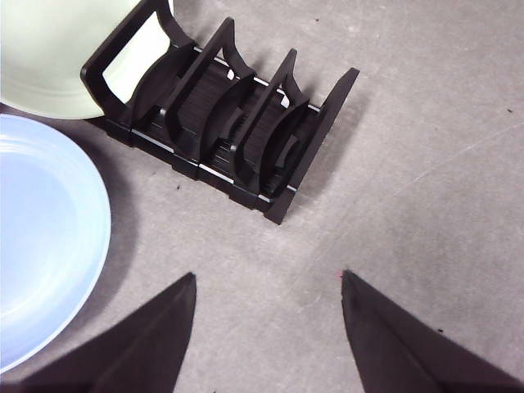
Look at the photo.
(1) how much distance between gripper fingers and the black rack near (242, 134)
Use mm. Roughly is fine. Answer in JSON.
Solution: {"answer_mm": 156}
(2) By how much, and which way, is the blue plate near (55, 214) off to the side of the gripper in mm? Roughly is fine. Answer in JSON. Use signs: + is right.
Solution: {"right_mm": -169}
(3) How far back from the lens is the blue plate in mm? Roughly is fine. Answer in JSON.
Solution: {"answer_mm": 293}
